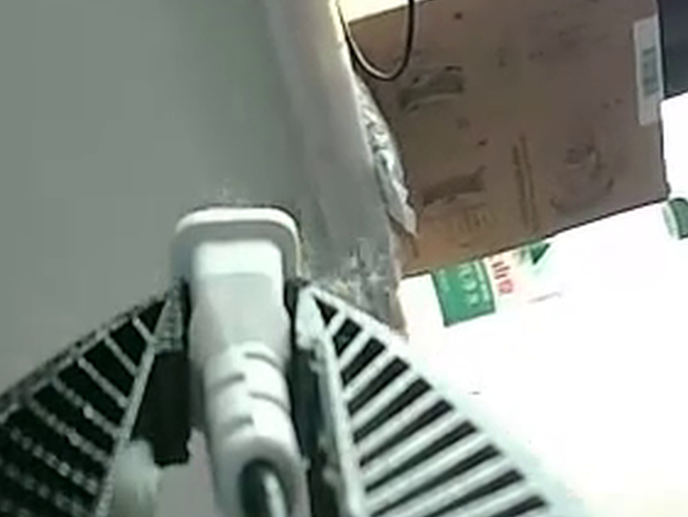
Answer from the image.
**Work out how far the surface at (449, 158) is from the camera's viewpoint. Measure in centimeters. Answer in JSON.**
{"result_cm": 61.4}

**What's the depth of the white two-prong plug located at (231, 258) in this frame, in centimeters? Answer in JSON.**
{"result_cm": 14.0}

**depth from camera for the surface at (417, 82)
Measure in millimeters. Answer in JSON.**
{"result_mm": 584}

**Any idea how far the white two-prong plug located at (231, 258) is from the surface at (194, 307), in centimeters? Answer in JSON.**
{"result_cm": 0.9}

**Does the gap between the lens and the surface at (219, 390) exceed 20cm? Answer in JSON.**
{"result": false}

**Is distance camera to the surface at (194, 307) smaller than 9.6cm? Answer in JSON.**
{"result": false}

